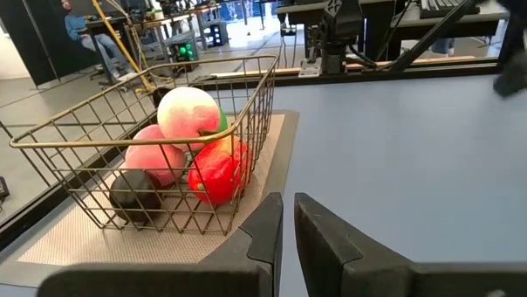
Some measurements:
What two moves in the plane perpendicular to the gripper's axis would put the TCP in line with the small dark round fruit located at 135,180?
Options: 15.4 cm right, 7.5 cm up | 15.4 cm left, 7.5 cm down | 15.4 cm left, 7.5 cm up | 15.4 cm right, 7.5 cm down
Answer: 15.4 cm left, 7.5 cm down
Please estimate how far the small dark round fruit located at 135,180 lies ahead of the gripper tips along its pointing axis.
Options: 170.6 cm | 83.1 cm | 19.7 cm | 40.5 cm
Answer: 19.7 cm
